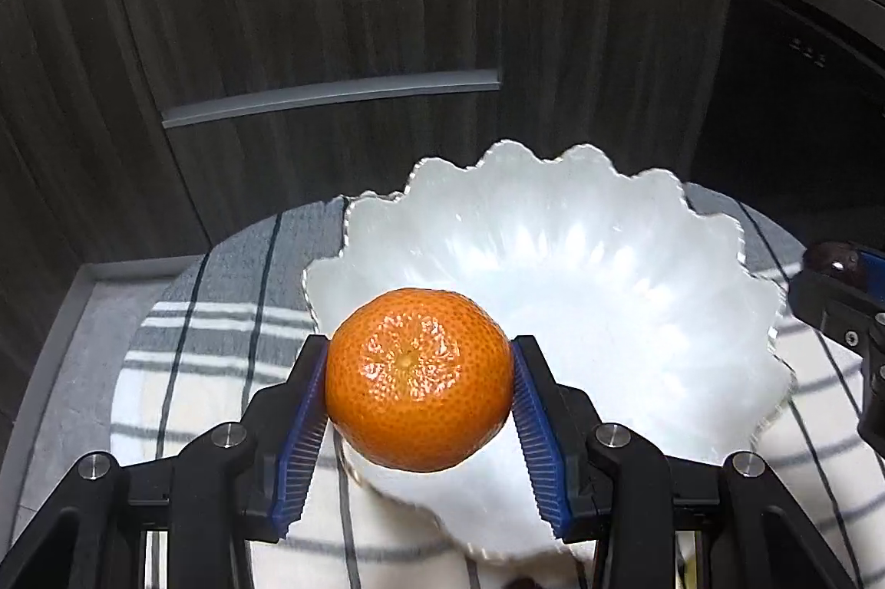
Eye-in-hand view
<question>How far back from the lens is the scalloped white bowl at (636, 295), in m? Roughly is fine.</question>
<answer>0.31</answer>
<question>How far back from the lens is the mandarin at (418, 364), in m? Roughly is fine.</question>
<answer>0.10</answer>
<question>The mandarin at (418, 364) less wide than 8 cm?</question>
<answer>Yes</answer>
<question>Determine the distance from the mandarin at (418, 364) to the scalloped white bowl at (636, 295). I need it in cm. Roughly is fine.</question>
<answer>27</answer>
